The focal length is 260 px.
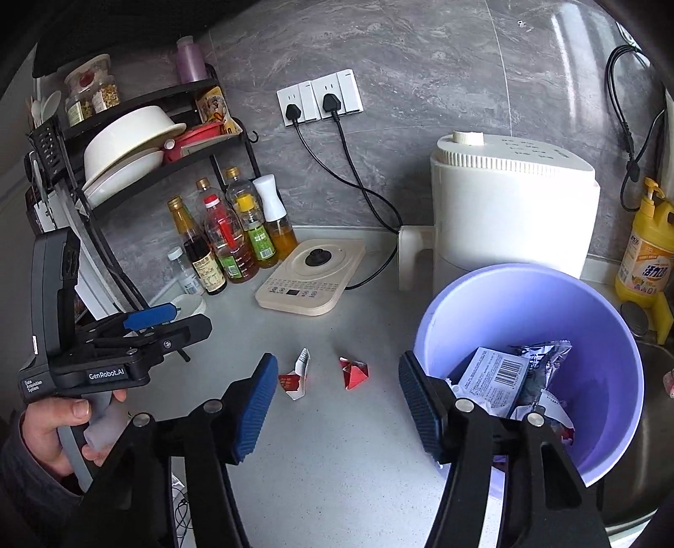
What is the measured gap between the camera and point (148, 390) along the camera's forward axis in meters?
0.376

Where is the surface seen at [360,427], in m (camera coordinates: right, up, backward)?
(0.028, -0.165, -0.277)

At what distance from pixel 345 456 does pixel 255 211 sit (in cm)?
50.5

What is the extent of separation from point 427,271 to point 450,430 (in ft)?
1.237

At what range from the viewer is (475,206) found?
20.3 cm

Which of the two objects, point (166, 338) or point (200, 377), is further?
point (200, 377)

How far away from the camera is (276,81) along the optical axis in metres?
0.397

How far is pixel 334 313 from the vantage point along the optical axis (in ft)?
1.451

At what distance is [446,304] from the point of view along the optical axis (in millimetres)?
185

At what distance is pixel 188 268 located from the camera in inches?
21.85

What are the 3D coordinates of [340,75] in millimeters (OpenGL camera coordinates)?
(6, 377, -343)

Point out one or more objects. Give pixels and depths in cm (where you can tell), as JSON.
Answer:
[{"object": "purple bucket", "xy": [518, 303], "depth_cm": 20.1}, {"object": "small folded red wrapper", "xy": [353, 373], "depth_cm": 31.1}, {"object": "sink", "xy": [645, 426]}]

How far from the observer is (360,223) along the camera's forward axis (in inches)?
21.90

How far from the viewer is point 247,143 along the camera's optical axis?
504mm

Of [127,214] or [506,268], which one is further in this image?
[127,214]

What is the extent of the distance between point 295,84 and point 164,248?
0.487 meters

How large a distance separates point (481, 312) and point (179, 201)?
565mm

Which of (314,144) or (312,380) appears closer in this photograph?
(312,380)
